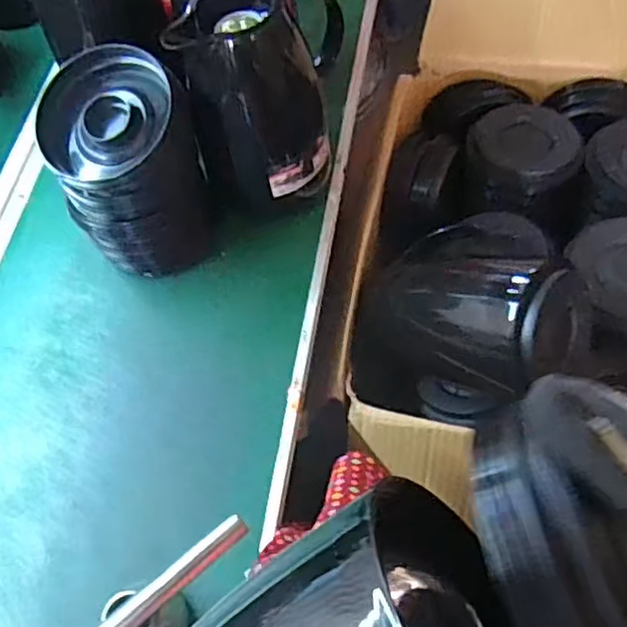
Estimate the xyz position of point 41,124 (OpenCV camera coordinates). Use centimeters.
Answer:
(-22.4, -15.5, 55.0)

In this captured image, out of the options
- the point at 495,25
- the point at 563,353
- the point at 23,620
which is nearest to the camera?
the point at 23,620

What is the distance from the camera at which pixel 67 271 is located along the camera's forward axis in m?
0.669

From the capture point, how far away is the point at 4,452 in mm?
581

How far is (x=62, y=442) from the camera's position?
585 millimetres

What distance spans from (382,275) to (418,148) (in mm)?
177

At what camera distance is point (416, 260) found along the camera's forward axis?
2.307 ft

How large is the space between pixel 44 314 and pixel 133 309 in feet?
0.285

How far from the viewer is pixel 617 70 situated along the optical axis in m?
0.789

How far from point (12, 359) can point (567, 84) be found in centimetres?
67.6

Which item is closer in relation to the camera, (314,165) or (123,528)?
(123,528)

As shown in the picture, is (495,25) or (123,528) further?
(495,25)

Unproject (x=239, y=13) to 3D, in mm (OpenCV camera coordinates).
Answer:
(-61, -248, 561)

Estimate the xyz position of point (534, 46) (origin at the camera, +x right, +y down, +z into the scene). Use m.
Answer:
(0.260, -0.314, 0.809)

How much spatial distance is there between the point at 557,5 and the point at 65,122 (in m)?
0.613

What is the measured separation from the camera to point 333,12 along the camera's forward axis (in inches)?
24.51

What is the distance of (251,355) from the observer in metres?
0.609

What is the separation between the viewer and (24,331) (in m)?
0.642

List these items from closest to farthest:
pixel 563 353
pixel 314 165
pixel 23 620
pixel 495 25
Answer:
pixel 23 620 → pixel 563 353 → pixel 314 165 → pixel 495 25

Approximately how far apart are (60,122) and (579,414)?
0.487 meters

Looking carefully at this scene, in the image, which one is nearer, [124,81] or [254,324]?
[124,81]

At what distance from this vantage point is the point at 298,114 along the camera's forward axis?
619 mm

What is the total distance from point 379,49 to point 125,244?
0.868 m
